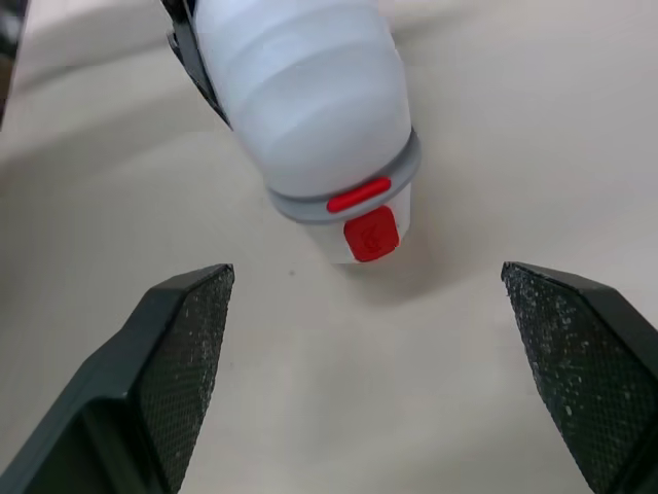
Q1. Is the camera closer to the spot at pixel column 322, row 186 than to the spot at pixel column 191, row 440?
A1. no

Q2. Say how far the spot at pixel column 191, row 440 is from the spot at pixel column 584, row 330.
A2. The distance of the spot at pixel column 191, row 440 from the spot at pixel column 584, row 330 is about 2.9 inches.

Q3. Who's closer to the camera, the spot at pixel column 584, row 330 or the spot at pixel column 430, row 302?
A3. Between the spot at pixel column 584, row 330 and the spot at pixel column 430, row 302, the lens is nearest to the spot at pixel column 584, row 330.

Q4. At what distance from the camera does the spot at pixel column 605, row 389 appear?
A4. The spot at pixel column 605, row 389 is at a depth of 2.5 inches.

